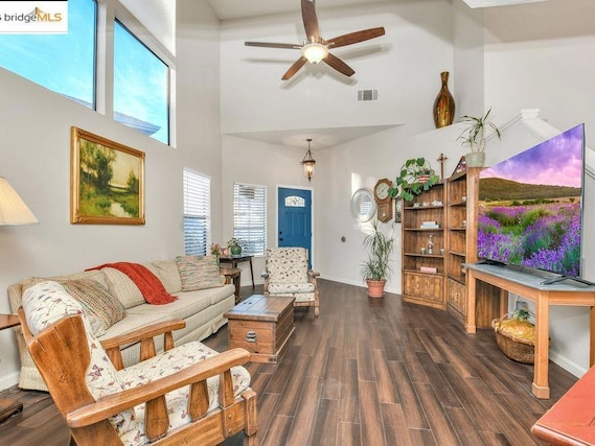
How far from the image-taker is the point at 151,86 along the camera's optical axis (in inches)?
166

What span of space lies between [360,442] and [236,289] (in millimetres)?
3617

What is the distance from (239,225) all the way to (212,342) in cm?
329

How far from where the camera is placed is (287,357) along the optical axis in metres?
2.85

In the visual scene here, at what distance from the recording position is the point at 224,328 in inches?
148

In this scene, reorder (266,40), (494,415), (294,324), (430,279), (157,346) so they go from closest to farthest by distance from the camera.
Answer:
(494,415) < (157,346) < (294,324) < (430,279) < (266,40)

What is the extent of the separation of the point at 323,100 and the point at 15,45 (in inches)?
171

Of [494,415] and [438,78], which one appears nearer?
[494,415]

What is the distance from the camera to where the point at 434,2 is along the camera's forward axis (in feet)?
17.3

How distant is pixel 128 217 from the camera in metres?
3.61

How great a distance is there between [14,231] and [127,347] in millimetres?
1245

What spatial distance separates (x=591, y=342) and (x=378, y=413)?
1569mm

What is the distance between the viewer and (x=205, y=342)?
3.31 metres

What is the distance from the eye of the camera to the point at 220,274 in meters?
4.23

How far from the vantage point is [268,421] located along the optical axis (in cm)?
191

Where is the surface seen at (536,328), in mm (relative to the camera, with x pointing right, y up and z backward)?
(1709, -754, -2220)

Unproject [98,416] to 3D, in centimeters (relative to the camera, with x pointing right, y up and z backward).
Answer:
(-64, -62, -100)

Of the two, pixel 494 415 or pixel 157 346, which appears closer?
pixel 494 415

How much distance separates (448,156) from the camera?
15.8 feet

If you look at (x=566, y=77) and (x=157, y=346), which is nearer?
(x=157, y=346)

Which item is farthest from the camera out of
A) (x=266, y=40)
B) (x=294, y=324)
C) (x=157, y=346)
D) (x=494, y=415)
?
(x=266, y=40)

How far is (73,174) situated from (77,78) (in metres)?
0.99

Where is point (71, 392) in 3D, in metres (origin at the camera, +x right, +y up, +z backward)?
(-0.73, -0.55, -1.02)
